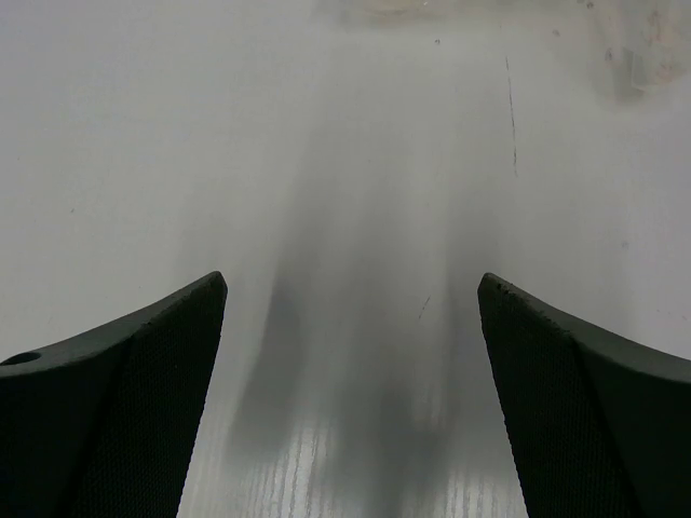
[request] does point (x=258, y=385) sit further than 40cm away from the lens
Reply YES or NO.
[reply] NO
